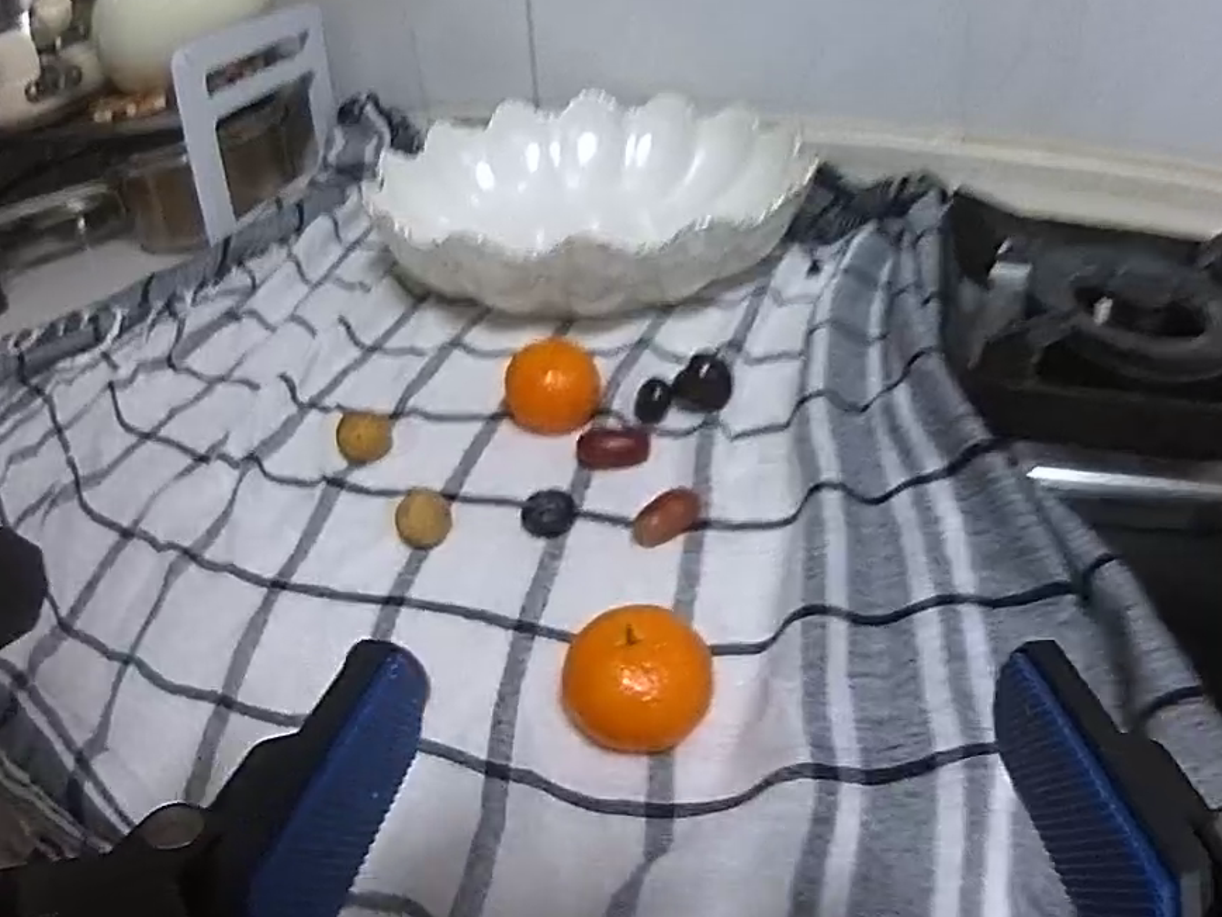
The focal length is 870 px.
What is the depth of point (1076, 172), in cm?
60.1
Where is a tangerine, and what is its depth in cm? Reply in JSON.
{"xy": [636, 678], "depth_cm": 24.4}
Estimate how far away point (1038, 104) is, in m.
0.593
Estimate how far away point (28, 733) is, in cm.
22.8
